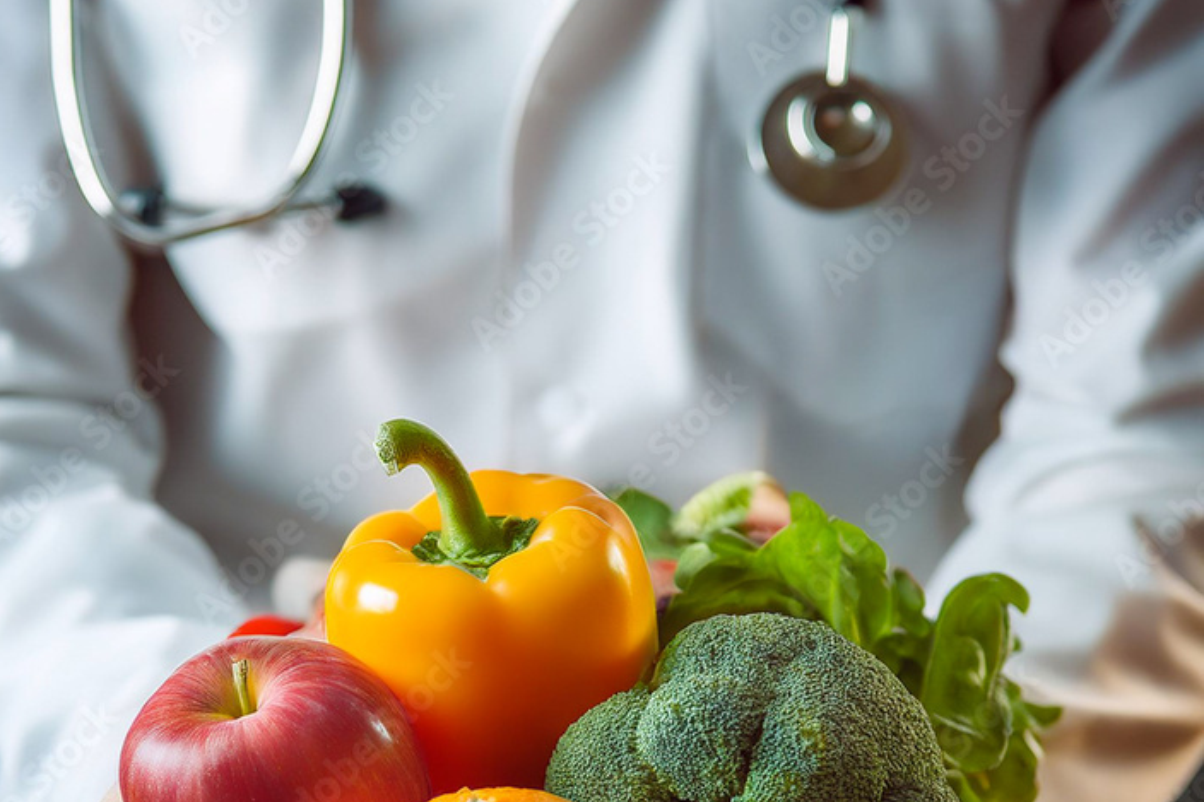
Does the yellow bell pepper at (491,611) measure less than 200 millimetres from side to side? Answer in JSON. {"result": true}
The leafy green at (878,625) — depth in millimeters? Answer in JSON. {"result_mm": 556}
